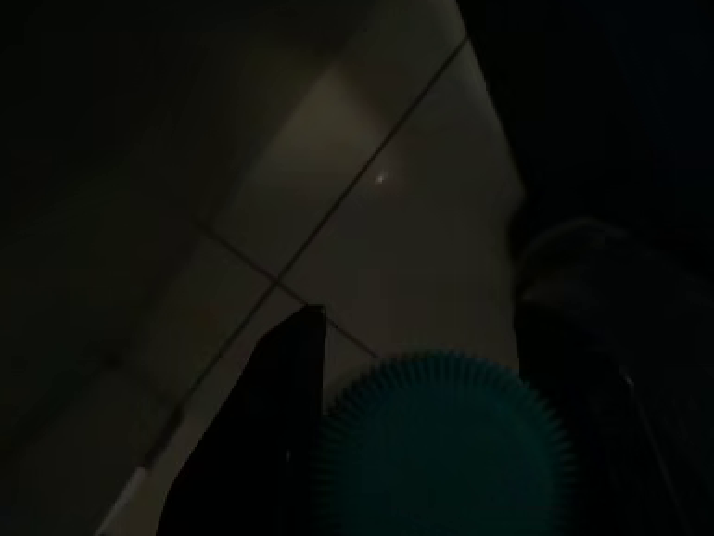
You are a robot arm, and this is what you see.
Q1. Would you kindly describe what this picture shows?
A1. It is a very dark view looking down past black gripper parts and a teal ridged cap towards a pale tiled floor with dark lines between the tiles.

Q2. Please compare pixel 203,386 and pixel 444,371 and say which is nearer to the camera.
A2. Pixel 444,371.

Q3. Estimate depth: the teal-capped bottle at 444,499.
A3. 78 mm.

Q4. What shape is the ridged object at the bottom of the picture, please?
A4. It is round, with small ridges around its edge.

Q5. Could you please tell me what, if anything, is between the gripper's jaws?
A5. A teal, ridged cap-like object appears to be between the dark jaws.

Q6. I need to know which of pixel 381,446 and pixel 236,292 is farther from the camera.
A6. Pixel 236,292.

